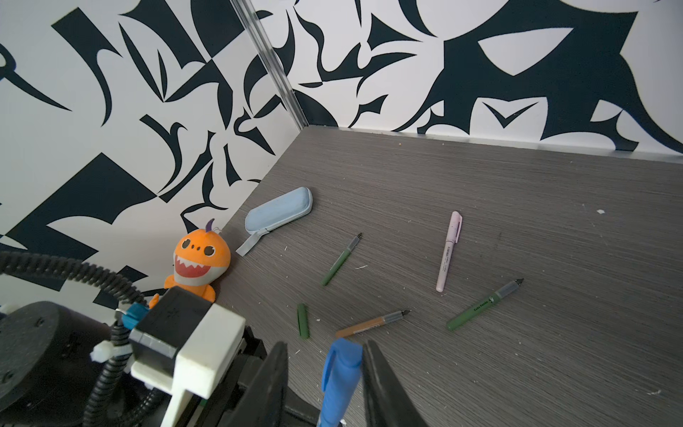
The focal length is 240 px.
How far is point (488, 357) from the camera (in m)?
0.30
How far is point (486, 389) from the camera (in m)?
0.29
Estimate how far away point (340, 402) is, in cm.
11.2
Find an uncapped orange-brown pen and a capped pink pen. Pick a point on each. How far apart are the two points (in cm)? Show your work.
Uncapped orange-brown pen: at (374, 323), depth ≈ 37.5 cm
Capped pink pen: at (448, 252), depth ≈ 38.8 cm
Gap across the image ≈ 16.0 cm
Depth gap = 38.8 − 37.5 = 1.3 cm
Distance = √(gap across the image² + depth gap²) = √(16.0² + 1.3²) = 16.1 cm
